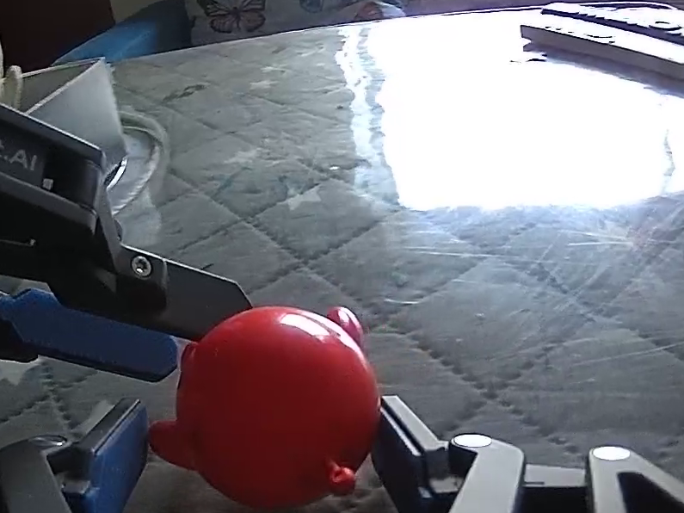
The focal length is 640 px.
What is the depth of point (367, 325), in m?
0.216
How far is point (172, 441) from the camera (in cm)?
12.4
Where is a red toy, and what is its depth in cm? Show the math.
Pixel: (274, 421)
Edge pixels: (176, 407), (378, 407)
Apparent size = 378 - 176 = 202 px
Real size ≈ 4.0 cm
Distance = focal length × real size / apparent size = 640 × 4.0 / 202 = 12.7 cm
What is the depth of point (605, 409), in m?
0.160
